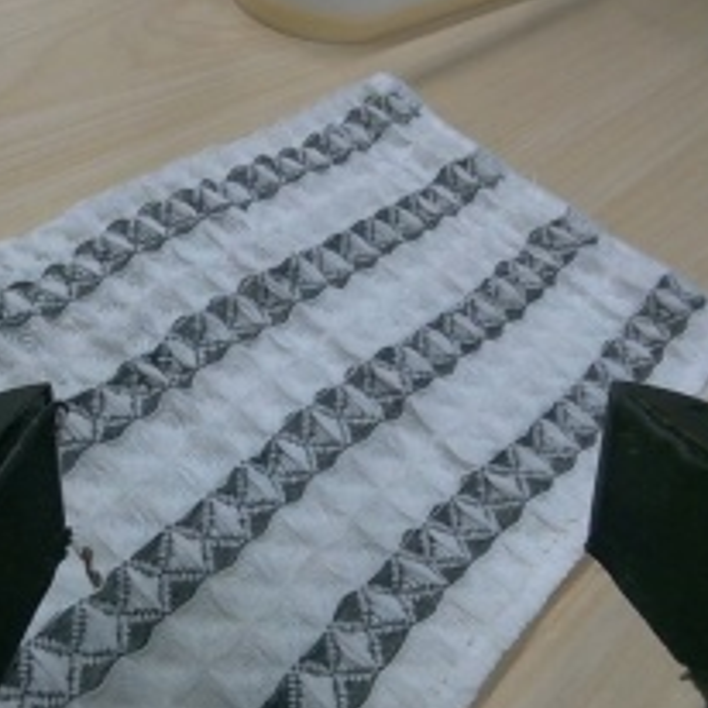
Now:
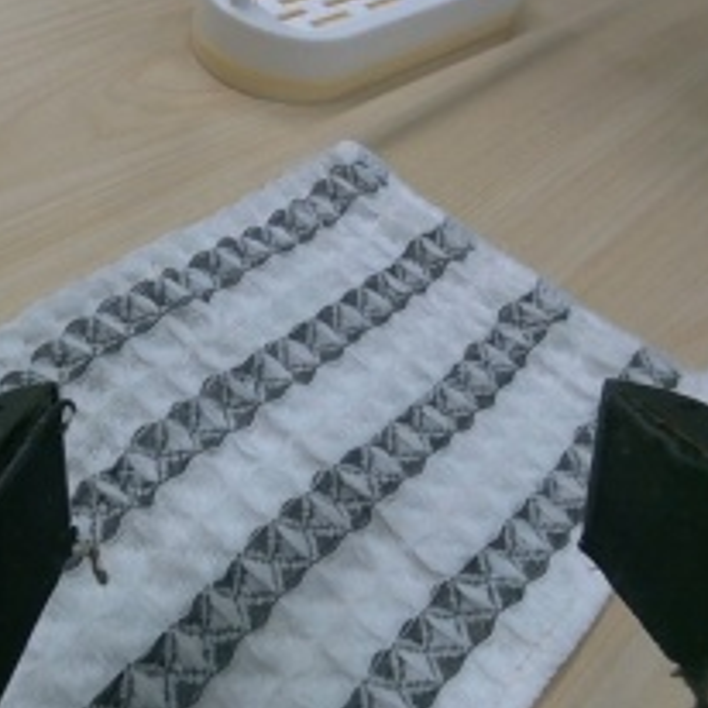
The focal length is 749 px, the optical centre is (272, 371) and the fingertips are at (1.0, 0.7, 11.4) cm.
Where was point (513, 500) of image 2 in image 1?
[542, 403]
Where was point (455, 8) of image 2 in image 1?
out of view
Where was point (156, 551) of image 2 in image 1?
[194, 428]
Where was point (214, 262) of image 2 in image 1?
[251, 176]
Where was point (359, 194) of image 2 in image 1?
[393, 122]
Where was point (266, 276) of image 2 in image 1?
[302, 191]
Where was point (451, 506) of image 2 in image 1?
[482, 405]
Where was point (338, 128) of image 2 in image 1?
[372, 66]
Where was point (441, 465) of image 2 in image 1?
[472, 368]
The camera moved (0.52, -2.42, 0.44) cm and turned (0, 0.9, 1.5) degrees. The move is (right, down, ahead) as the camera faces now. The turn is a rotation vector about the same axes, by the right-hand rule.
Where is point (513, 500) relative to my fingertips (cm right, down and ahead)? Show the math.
Same point in image 1: (542, 403)
Lens distortion: small
Corrected for the turn = (542, 403) rotated by (0, -0.9, -1.5) degrees = (530, 396)
Parallax in y = 396 − 500 = -104 px
Pixels from centre = 396 − 371 = 25 px
Depth = (focal length × move down − pixels from centre × move ahead) ÷ parallax = (749 × (-2.42) − 25 × 0.44) ÷ (-104) = (-1812.58 − 11) ÷ (-104) = -1823.58 ÷ (-104) = 17.5 cm
Right of the camera = (x − centre x) × depth ÷ focal length = (513 − 272) × 17.5 ÷ 749 = 5.6 cm
Down from the camera = (y − centre y) × depth ÷ focal length = (500 − 371) × 17.5 ÷ 749 = 3.0 cm
Offset = (right, down, depth) − fingertips = (5.6, 3.0, 17.5) − (1.0, 0.7, 11.4) = (4.6, 2.3, 6.1) cm
Is that point where the fingertips would close? no
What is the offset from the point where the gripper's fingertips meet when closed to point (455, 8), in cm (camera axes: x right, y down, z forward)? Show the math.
Same point in image 1: out of view, so can't triangulate
Depth ≈ 28.8 cm
Right of the camera ≈ 7.1 cm
Down from the camera ≈ -14.1 cm
Offset = (right, down, depth) − fingertips = (7.1, -14.1, 28.8) − (1.0, 0.7, 11.4) = (6.1, -14.8, 17.4) cm
Is that point where the fingertips would close? no
